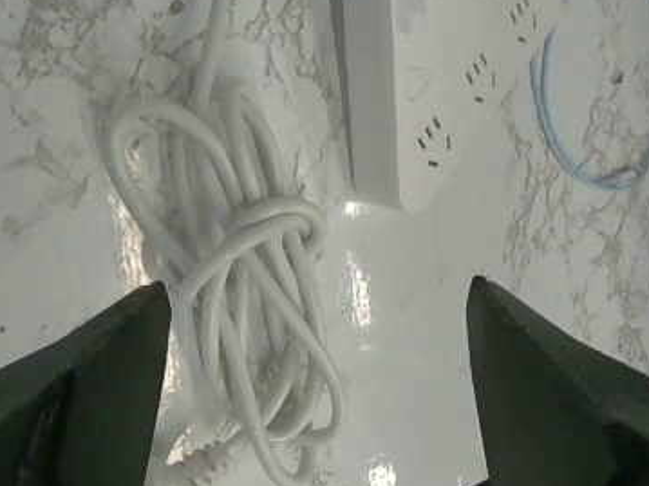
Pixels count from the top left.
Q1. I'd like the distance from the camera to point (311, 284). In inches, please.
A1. 12.5 inches

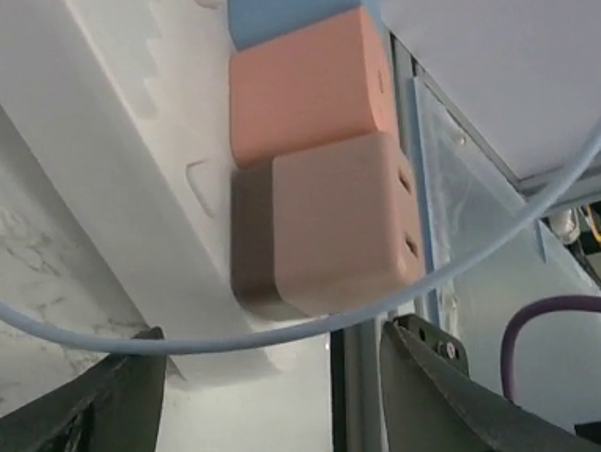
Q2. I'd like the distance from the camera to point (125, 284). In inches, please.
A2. 6.4 inches

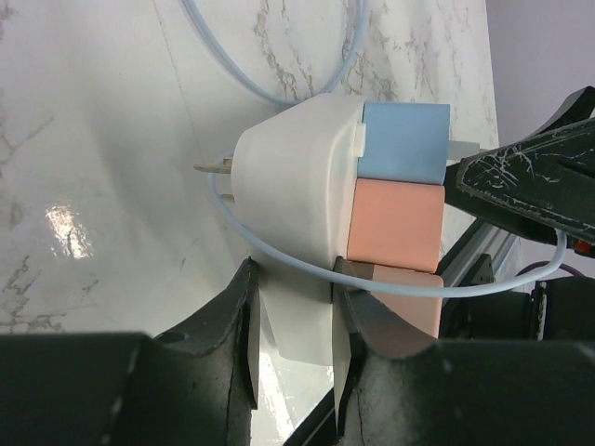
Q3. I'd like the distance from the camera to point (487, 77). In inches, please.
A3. 19.9 inches

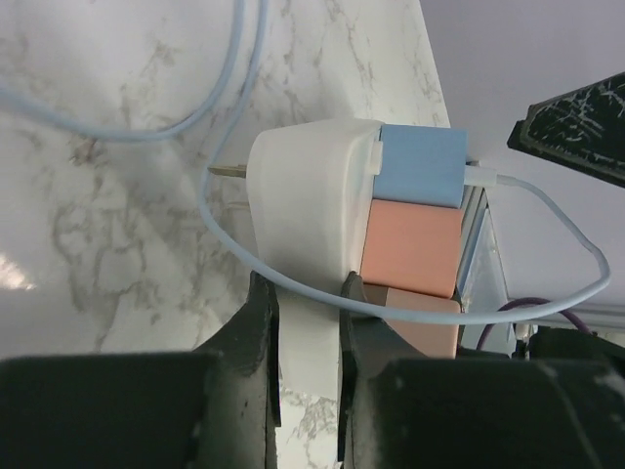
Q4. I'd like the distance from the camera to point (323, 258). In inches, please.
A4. 4.8 inches

